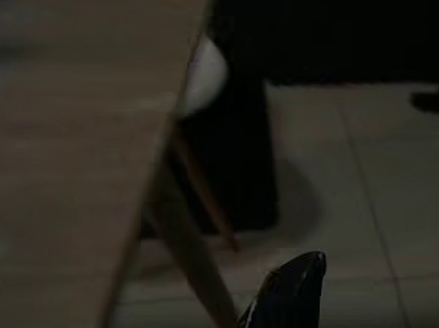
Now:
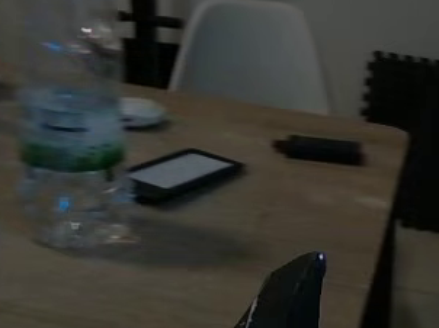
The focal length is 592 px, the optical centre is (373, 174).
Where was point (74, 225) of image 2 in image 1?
out of view
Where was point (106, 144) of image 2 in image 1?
out of view
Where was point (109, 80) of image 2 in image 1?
out of view
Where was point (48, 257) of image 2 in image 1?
out of view
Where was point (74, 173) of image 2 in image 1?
out of view
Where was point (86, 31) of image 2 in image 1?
out of view
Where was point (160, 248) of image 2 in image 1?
out of view
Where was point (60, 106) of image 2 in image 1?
out of view
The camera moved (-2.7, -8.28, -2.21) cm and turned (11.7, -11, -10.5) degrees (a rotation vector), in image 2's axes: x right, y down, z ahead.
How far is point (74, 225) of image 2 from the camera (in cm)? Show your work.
Same point in image 1: out of view, so can't triangulate
Depth ≈ 35.8 cm
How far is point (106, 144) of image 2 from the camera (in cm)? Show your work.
Same point in image 1: out of view, so can't triangulate
Depth ≈ 35.6 cm
